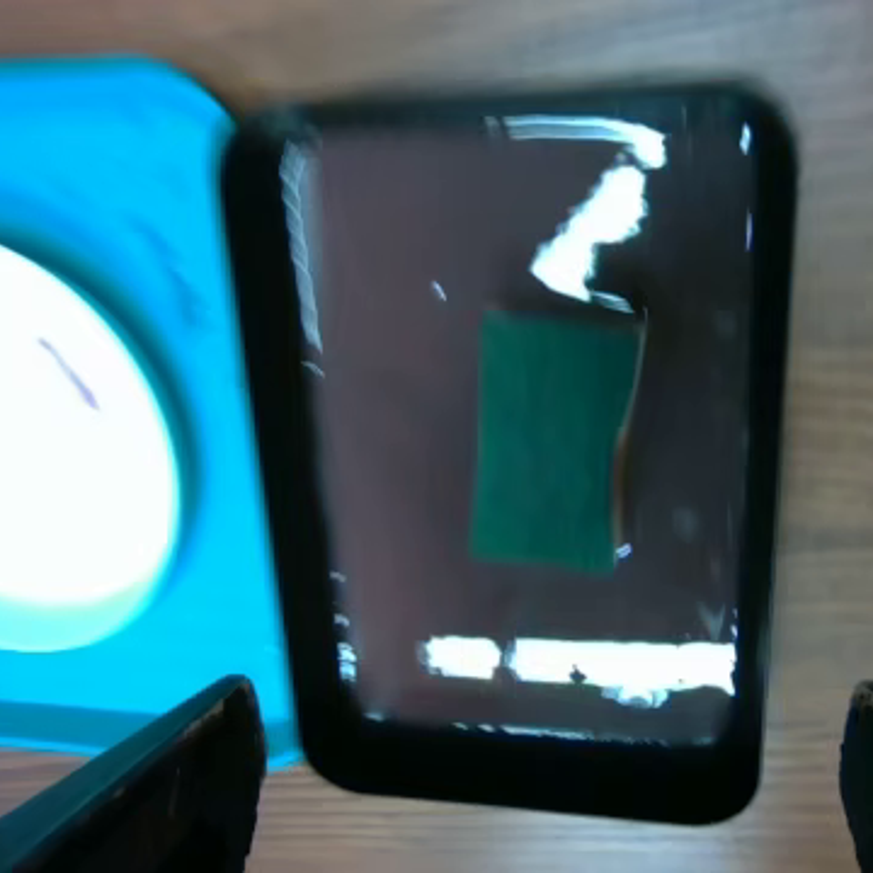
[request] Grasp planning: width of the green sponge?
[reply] 50 mm
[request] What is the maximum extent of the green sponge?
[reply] 89 mm
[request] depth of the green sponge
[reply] 268 mm
